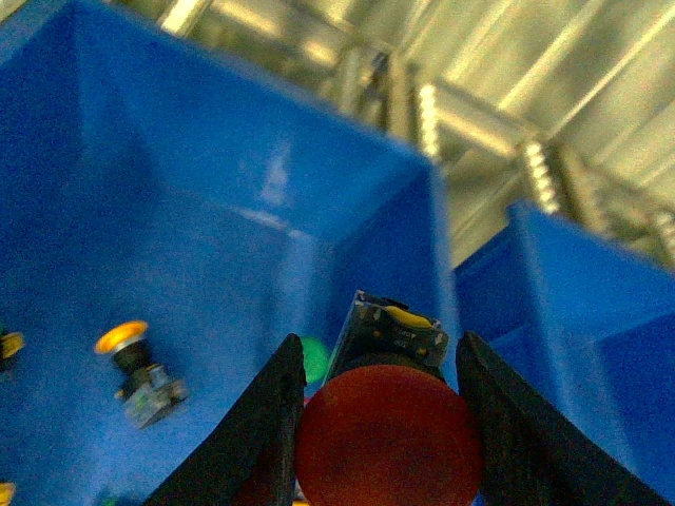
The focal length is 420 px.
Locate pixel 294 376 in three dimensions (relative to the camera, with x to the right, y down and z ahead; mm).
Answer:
(-8, 23, 82)

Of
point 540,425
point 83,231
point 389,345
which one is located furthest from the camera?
point 83,231

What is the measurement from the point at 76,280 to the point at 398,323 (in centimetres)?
34.6

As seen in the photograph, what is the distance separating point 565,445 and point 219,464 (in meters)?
0.05

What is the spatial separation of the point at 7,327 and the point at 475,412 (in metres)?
0.36

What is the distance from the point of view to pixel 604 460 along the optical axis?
6.4 centimetres

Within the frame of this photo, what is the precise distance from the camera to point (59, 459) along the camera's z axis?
0.28 metres

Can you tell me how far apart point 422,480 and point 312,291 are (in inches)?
15.79

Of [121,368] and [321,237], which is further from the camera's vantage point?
[321,237]

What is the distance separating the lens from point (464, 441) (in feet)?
0.26

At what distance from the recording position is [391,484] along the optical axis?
7.8 cm

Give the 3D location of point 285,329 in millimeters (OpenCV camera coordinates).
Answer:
(-53, 72, 430)

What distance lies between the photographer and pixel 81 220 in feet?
1.28

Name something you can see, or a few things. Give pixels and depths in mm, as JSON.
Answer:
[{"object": "red cap", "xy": [385, 436], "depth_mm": 79}]

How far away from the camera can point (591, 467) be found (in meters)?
0.06

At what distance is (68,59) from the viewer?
0.34 meters

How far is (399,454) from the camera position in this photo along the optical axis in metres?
0.08

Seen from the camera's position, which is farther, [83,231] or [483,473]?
[83,231]
